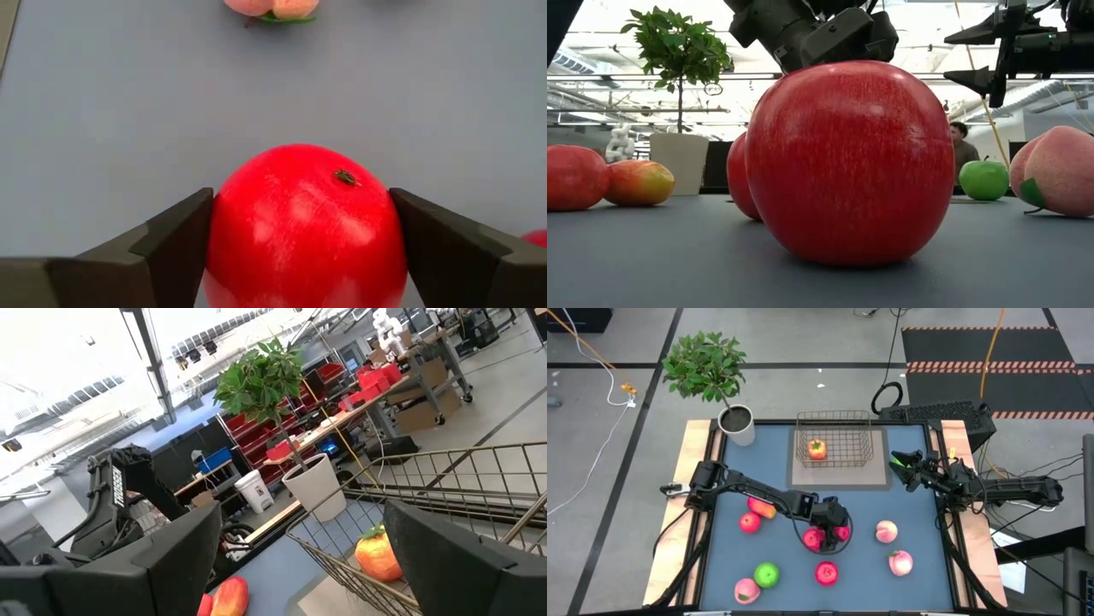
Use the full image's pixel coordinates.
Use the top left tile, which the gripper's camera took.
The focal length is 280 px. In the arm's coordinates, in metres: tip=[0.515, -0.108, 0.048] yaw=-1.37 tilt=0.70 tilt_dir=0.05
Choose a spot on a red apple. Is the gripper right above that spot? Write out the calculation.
Red apple: at (304, 226)
Where the gripper would land: (301, 204)
Gap right in the picture ≈ -0.005 m
Gap up in the picture ≈ -0.011 m
Picture right, in the arm's axes = (cos(yaw), sin(yaw)) = (cos(-1.37), sin(-1.37)) = (0.199, -0.980)
Picture up, in the arm's axes = (-sin(yaw), cos(yaw)) = (0.980, 0.199)
Move = gap right × picture right + gap up × picture up = -0.005 × (0.199, -0.980) + (-0.011) × (0.980, 0.199) = (-0.012, 0.003) m
Target = tip + move = (0.515, -0.108) + (-0.012, 0.003) = (0.503, -0.105) m
Length of the move = √((-0.012)² + 0.003²) = 0.012 m
Lined up (within 0.02 m)? 0.012 < 0.02, so yes
